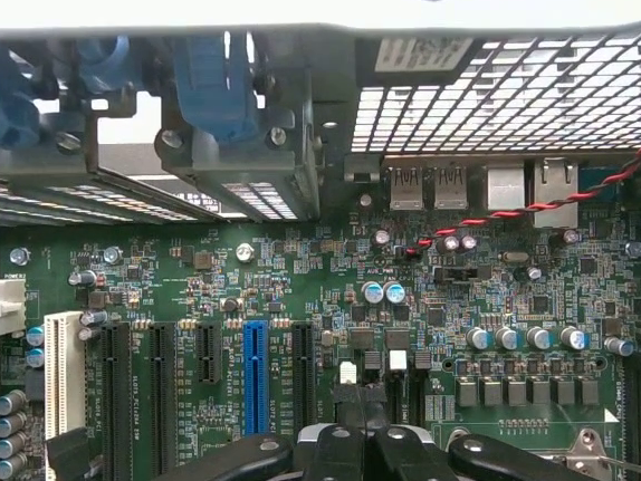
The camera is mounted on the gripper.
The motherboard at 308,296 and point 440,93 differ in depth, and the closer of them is point 440,93.
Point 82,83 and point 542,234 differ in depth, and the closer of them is point 82,83.
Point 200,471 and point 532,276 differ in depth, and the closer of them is point 200,471.
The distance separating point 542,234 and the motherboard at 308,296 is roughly 10.7 centimetres.
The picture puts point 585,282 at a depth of 19.1 centimetres.
